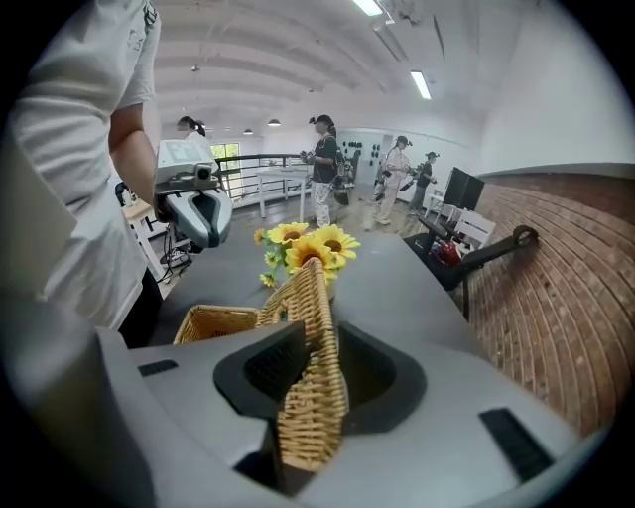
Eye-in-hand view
Q1. Give me the range from the camera to pixel x=297, y=243.
A) 56.9 cm
B) 122.6 cm
C) 264.4 cm
D) 26.4 cm
A1. D

Q2. Please determine whether pixel x=192, y=251 is closer to the camera than pixel x=279, y=213.
A) Yes
B) No
A2. A

Q3. Can you tell how far pixel x=233, y=238 is from the camera?
A) 53.8 cm
B) 79.6 cm
C) 174.4 cm
D) 117.9 cm
A3. A

Q4. Pixel x=430, y=330 — depth?
A) 39.6 cm
B) 28.2 cm
C) 20.1 cm
A4. B

Q5. What is the distance between the camera and pixel x=205, y=232?
A) 10.5 cm
B) 14.9 cm
C) 7.4 cm
A5. B

Q6. Is pixel x=236, y=328 more than 10 cm from where the picture was taken?
A) No
B) Yes
A6. B

Q7. Find the real distance, not the image one, between pixel x=236, y=328 and pixel x=430, y=330.
A) 71.8 cm
B) 123.9 cm
C) 41.6 cm
A7. C

